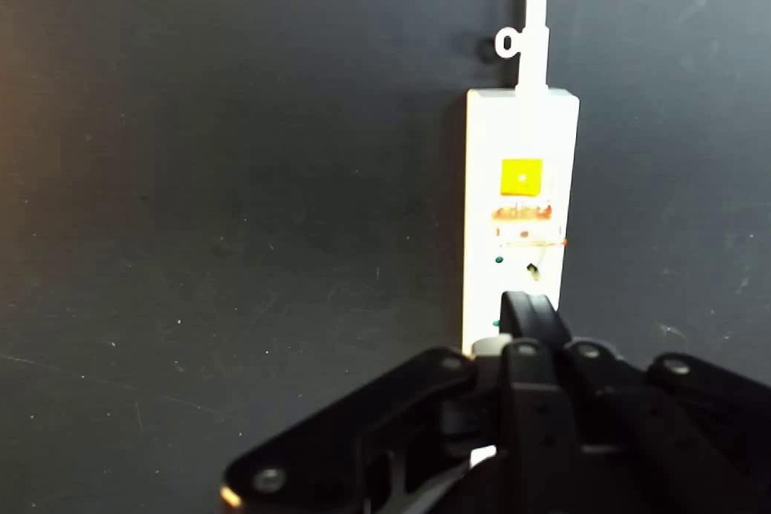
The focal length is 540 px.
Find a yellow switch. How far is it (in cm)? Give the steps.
Pixel: (522, 177)
Opposite edges: (501, 177), (541, 177)
Size in pixels = 541 - 501 = 40 px
Actual size ≈ 2.1 cm
Depth = focal length × actual size / size in pixels = 540 × 2.1 / 40 = 28.4 cm
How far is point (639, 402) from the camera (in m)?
0.101
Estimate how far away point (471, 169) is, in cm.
29.2
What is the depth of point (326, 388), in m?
0.368
